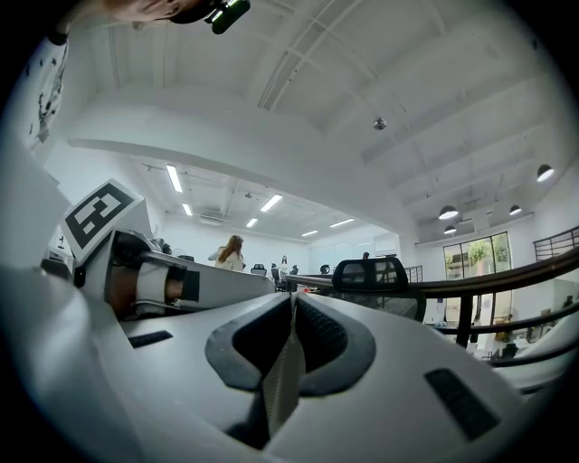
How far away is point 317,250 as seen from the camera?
5.792 m

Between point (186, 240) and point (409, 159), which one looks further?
point (186, 240)

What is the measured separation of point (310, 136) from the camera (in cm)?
218.3

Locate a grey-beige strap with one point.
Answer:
[282, 375]

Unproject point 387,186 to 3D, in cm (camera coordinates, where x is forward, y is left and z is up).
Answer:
(333.8, -274.2, 118.3)

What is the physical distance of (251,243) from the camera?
5750mm

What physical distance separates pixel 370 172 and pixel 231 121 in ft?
10.264

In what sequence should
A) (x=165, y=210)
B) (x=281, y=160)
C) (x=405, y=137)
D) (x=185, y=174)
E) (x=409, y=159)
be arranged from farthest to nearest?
(x=165, y=210) > (x=185, y=174) > (x=409, y=159) > (x=405, y=137) > (x=281, y=160)

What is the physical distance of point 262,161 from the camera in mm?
1643

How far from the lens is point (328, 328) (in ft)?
0.218

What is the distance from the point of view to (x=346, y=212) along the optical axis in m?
2.568

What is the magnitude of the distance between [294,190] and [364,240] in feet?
13.350

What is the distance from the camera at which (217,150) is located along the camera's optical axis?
1.352 m

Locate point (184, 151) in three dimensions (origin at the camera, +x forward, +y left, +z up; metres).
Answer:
(1.147, 1.180, 0.842)

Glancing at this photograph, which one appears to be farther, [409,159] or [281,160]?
[409,159]

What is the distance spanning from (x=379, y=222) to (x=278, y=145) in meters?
2.805

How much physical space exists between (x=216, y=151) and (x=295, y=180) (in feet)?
3.552

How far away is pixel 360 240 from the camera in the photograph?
489.9 centimetres
